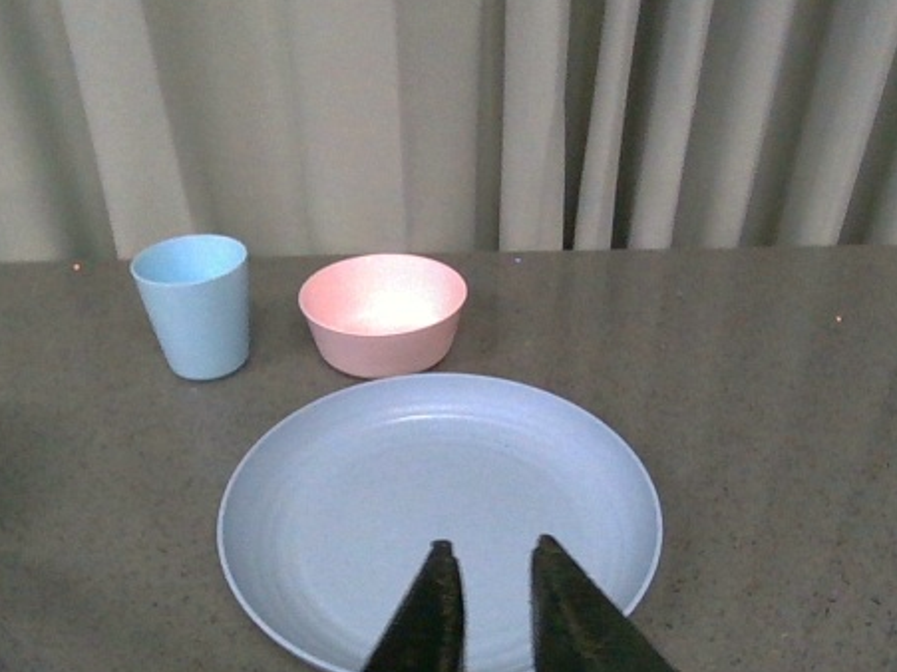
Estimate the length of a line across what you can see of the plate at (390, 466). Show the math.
Real size ≈ 21.5 cm
Edge pixels: (220, 508), (658, 551)
Size in the image = sqrt((658 - 220)^2 + (551 - 508)^2) = 440 px
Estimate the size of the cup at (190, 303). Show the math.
Real size ≈ 10.1 cm
Edge pixels: (188, 235), (193, 378)
Size in the image = sqrt((193 - 188)^2 + (378 - 235)^2) = 143 px
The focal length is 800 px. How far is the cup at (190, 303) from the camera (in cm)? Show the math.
Distance from the camera = focal length * real size / size in the image = 800 * 10.1 / 143 = 56.5 cm
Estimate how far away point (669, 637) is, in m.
0.363
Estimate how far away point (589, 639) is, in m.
0.078
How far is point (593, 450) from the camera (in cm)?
44.0
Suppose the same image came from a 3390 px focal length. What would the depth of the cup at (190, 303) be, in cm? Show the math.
Distance from the camera = focal length * real size / size in the image = 3390 * 10.1 / 143 = 239.4 cm
